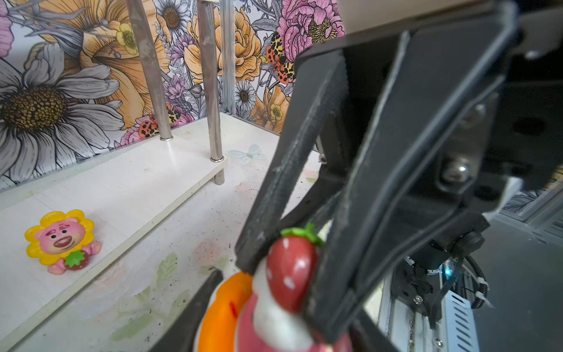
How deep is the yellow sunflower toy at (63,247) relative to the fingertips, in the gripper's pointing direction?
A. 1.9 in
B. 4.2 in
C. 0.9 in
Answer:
B
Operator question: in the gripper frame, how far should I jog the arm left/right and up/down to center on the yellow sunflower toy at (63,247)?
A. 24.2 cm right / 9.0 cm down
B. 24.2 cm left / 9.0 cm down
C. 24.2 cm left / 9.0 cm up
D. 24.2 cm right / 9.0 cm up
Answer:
B
